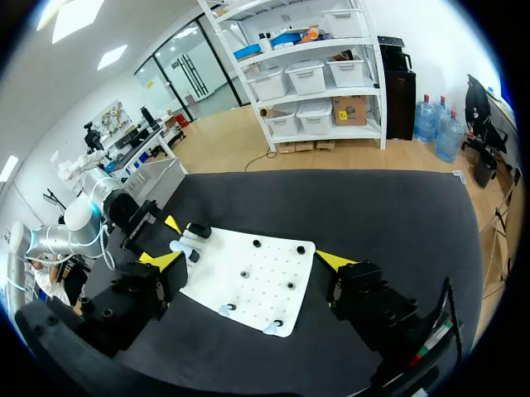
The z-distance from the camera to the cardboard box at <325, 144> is 1536 millimeters.
